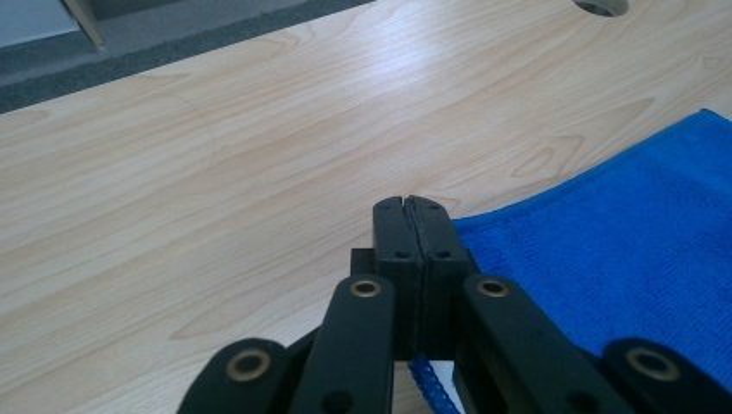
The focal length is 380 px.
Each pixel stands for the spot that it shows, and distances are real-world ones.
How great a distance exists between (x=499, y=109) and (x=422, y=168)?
0.074 meters

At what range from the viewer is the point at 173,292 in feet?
0.578

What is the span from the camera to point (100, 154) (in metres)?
0.215

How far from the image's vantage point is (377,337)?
0.060m

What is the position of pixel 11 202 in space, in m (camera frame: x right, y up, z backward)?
(-0.188, 0.002, -0.197)

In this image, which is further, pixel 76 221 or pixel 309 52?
pixel 309 52

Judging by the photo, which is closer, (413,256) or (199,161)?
(413,256)

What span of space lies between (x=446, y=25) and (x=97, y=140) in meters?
0.255

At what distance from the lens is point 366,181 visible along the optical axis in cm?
21.3

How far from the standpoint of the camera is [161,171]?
21.1cm

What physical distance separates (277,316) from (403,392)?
65 mm

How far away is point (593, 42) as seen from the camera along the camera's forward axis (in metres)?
0.288

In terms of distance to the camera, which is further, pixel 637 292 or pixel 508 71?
pixel 508 71

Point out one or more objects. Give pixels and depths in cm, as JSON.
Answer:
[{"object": "blue cloth", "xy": [622, 259], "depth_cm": 19.0}]

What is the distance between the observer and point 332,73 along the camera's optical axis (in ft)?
0.848

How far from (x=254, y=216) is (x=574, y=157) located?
0.628ft

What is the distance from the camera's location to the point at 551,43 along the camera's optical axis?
0.934 ft

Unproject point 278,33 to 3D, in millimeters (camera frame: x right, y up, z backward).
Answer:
(-66, 129, -278)
